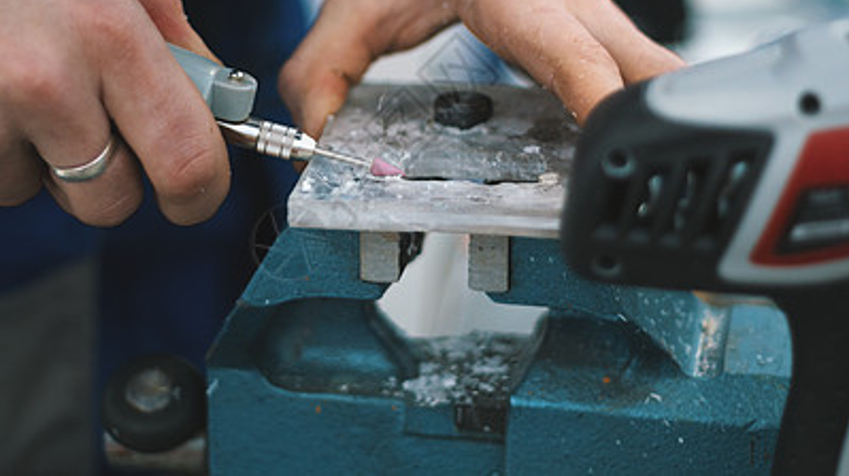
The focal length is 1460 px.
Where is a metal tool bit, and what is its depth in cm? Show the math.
Position in the image: (279, 141)
Edges: (220, 126), (371, 164)
Apparent size = sqrt((371 - 220)**2 + (164 - 126)**2) = 156 px
Actual size ~ 4.8 cm
Depth = focal length * actual size / apparent size = 1460 * 4.8 / 156 = 44.9 cm
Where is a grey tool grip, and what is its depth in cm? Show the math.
Position in the image: (220, 86)
Edges: (169, 43), (250, 111)
Apparent size = sqrt((250 - 169)**2 + (111 - 43)**2) = 106 px
Actual size ~ 3.2 cm
Depth = focal length * actual size / apparent size = 1460 * 3.2 / 106 = 44.1 cm
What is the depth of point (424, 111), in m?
0.495
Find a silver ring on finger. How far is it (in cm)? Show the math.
Position in the image: (88, 166)
Edges: (60, 179), (115, 147)
Apparent size = sqrt((115 - 60)**2 + (179 - 147)**2) = 64 px
Actual size ~ 1.9 cm
Depth = focal length * actual size / apparent size = 1460 * 1.9 / 64 = 43.3 cm
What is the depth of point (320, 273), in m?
0.429
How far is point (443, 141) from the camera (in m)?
0.470
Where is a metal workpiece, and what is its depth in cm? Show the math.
Position in the image: (441, 166)
Edges: (301, 177), (571, 156)
Apparent size = sqrt((571 - 301)**2 + (177 - 156)**2) = 271 px
Actual size ~ 8.2 cm
Depth = focal length * actual size / apparent size = 1460 * 8.2 / 271 = 44.2 cm
